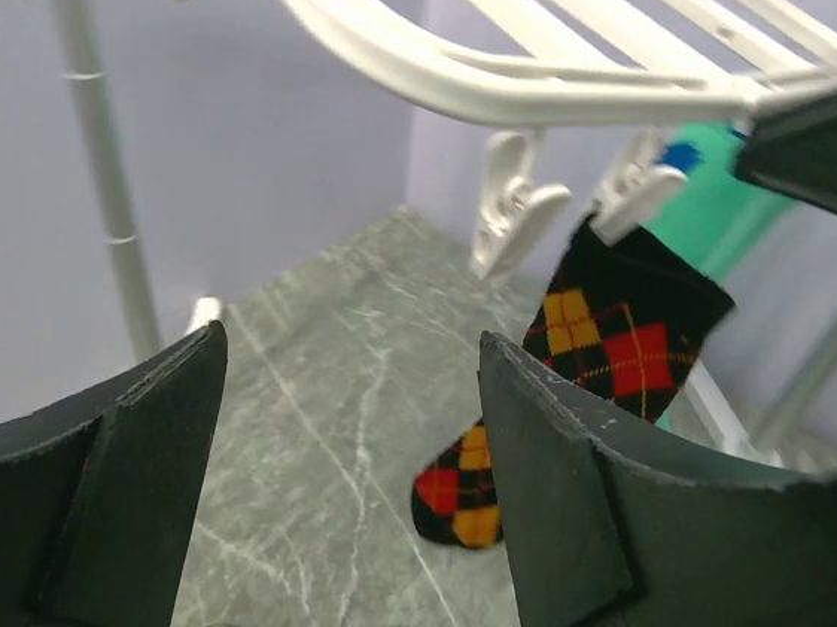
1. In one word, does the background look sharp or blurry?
Blurry
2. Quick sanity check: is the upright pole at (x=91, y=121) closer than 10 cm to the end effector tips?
No.
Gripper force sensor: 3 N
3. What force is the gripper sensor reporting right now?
3 N
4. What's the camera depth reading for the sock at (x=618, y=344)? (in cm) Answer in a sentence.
The z-distance from the camera to the sock at (x=618, y=344) is 25.5 cm.
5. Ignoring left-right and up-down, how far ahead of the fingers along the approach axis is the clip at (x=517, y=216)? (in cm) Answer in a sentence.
The axial distance from the jaws to the clip at (x=517, y=216) is 5.4 cm.
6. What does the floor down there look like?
Grey with pale, marble-like veins
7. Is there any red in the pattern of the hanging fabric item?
Yes, its pattern includes red patches.
